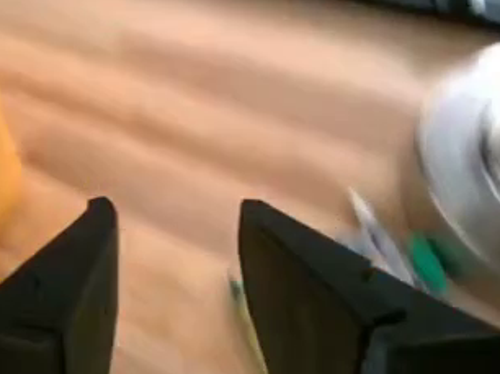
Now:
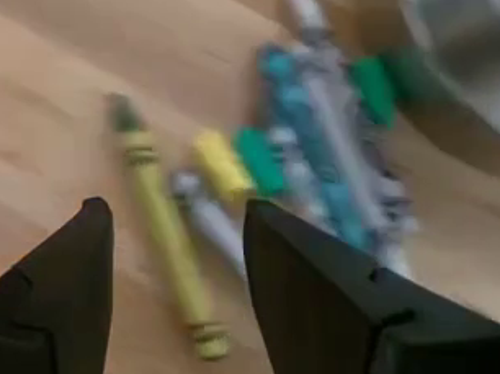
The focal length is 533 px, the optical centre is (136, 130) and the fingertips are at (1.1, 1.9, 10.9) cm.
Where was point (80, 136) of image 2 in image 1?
[203, 314]
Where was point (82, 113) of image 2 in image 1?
[205, 291]
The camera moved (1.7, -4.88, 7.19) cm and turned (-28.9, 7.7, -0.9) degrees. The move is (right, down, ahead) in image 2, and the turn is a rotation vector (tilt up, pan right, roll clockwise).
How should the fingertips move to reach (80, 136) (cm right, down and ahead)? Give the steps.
In image 1: (203, 314)
Lens distortion: small
Corrected for the turn = (203, 314) rotated by (28.9, -7.7, 0.9) degrees = (128, 37)
Shift in y = 37 - 136 = -99 px
Pixels from centre = 37 - 130 = -93 px
Depth = (focal length × move down - pixels from centre × move ahead) / shift = (533 × (-4.88) - (-93) × 7.19) / (-99) = (-2601.04 - (-668.67)) / (-99) = -1932.37 / (-99) = 19.5 cm
Right of the camera = (x - centre x) × depth / focal length = (80 - 136) × 19.5 / 533 = -2.0 cm
Down from the camera = (y - centre y) × depth / focal length = (136 - 130) × 19.5 / 533 = 0.2 cm
Offset = (right, down, depth) - fingertips = (-2.0, 0.2, 19.5) - (1.1, 1.9, 10.9) = (-3.1, -1.7, 8.6) cm
Would the fingertips close on that exact spot? no
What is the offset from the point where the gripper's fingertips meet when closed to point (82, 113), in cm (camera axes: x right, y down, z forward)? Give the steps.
In image 1: (205, 291)
Lens distortion: small
Corrected for the turn = (205, 291) rotated by (28.9, -7.7, 0.9) degrees = (130, 16)
Shift in y = 16 - 113 = -97 px
Pixels from centre = 16 - 130 = -114 px
Depth = (focal length × move down - pixels from centre × move ahead) / shift = (533 × (-4.88) - (-114) × 7.19) / (-97) = (-2601.04 - (-819.66)) / (-97) = -1781.38 / (-97) = 18.4 cm
Right of the camera = (x - centre x) × depth / focal length = (82 - 136) × 18.4 / 533 = -1.9 cm
Down from the camera = (y - centre y) × depth / focal length = (113 - 130) × 18.4 / 533 = -0.6 cm
Offset = (right, down, depth) - fingertips = (-1.9, -0.6, 18.4) - (1.1, 1.9, 10.9) = (-3.0, -2.5, 7.5) cm
Would the fingertips close on that exact spot? no
